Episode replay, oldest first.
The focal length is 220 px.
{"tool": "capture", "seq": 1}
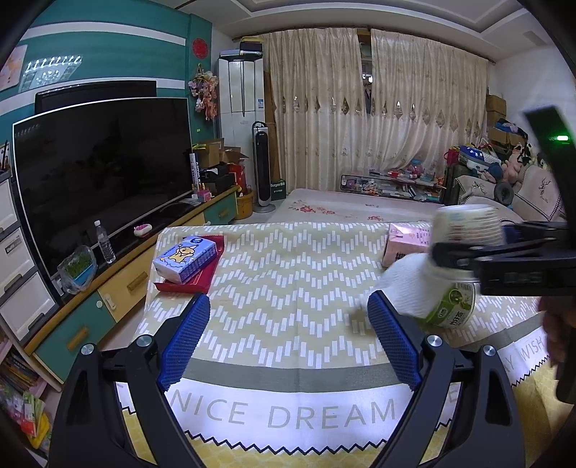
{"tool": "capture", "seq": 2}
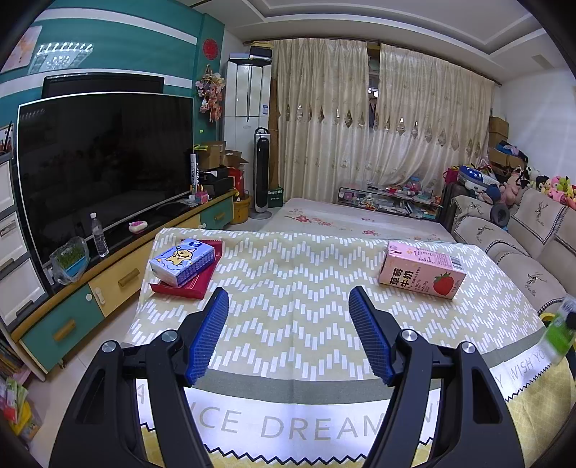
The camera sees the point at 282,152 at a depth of 2714 millimetres.
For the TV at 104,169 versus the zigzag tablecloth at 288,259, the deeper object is the TV.
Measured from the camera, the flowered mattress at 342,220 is 1997 millimetres away.
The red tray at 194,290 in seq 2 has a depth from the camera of 230 millimetres.
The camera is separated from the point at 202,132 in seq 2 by 2029 millimetres.
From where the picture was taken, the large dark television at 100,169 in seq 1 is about 928 millimetres away.
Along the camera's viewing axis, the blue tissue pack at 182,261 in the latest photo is 248 millimetres out.
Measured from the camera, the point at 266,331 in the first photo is 196 millimetres away.
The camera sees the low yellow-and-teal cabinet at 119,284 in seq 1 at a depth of 903 millimetres.
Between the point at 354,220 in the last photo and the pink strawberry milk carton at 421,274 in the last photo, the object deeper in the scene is the point at 354,220 in the last photo.
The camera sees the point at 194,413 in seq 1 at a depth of 118 millimetres.
